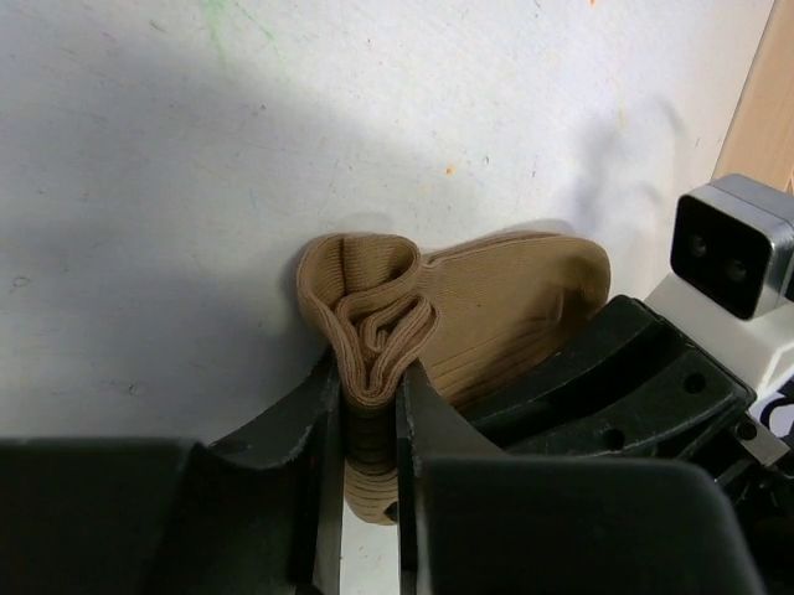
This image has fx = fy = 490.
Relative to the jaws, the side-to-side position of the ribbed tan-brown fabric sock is four centimetres to the right.
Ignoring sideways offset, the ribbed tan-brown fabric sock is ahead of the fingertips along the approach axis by four centimetres.
